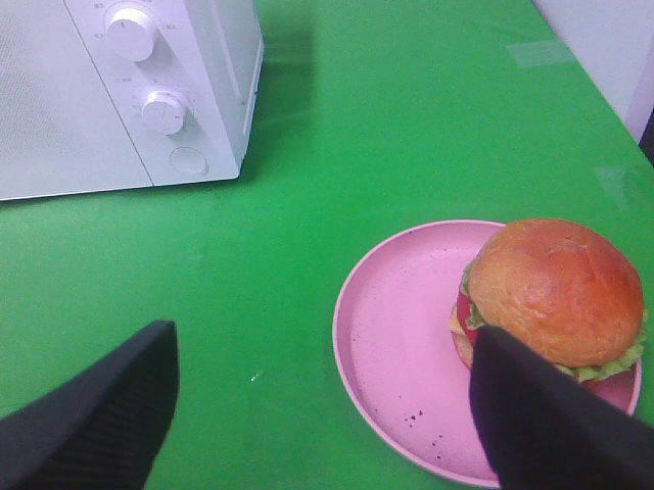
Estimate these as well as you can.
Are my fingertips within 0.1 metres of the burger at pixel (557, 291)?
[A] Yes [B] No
B

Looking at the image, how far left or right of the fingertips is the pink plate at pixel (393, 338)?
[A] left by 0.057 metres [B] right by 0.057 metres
B

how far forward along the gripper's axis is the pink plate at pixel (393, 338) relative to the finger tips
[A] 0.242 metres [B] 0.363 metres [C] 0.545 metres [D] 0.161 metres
A

